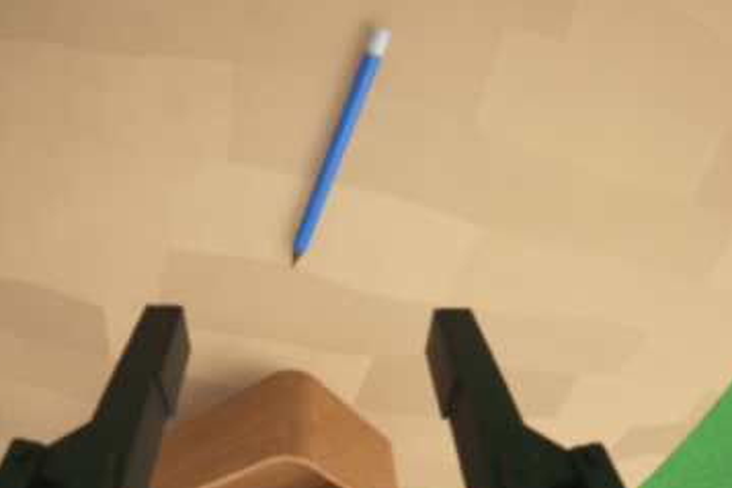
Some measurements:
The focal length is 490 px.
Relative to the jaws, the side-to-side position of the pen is 1.3 centimetres to the right.
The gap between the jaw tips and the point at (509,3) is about 16.0 centimetres.
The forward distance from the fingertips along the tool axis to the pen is 10.8 centimetres.
